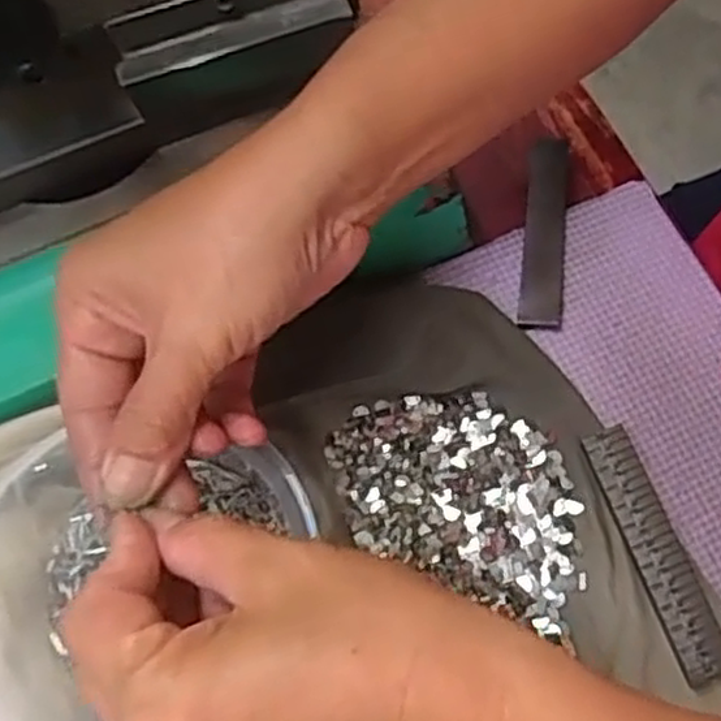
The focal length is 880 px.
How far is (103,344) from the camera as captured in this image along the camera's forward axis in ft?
0.951

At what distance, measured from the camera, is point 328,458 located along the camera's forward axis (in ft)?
1.203

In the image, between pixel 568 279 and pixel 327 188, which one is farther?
pixel 568 279

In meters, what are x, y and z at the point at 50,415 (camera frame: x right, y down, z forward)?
(-0.113, 0.019, 0.367)

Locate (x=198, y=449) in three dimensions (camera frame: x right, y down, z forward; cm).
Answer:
(-4.8, 2.7, 29.6)

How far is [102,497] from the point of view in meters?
0.289

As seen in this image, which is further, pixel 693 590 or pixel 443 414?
pixel 443 414

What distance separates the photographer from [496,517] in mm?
350

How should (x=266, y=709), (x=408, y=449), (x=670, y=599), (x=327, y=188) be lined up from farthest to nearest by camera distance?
(x=408, y=449)
(x=670, y=599)
(x=327, y=188)
(x=266, y=709)

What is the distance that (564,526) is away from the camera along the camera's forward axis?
1.138 ft

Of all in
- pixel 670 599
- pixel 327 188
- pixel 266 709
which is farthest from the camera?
pixel 670 599

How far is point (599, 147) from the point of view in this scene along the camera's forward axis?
41.2 cm

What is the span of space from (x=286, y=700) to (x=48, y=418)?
185 mm

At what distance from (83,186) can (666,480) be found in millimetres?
260

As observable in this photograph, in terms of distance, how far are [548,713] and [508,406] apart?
0.544 ft

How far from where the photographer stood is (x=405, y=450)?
1.184ft

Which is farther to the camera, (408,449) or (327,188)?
(408,449)

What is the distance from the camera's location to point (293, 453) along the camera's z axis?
369 mm

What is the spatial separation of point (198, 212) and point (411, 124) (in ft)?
0.236

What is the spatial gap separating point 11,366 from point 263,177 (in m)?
0.150

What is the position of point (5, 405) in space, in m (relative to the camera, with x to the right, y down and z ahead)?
(-0.128, 0.015, 0.366)

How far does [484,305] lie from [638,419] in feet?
0.265

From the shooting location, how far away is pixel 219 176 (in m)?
0.276
